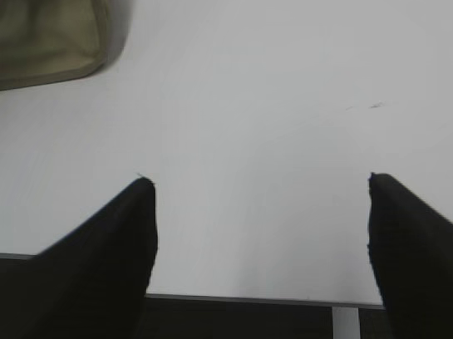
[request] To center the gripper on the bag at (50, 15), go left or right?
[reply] Easy: left.
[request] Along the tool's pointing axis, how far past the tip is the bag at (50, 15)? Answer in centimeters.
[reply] Approximately 34.0 centimeters.
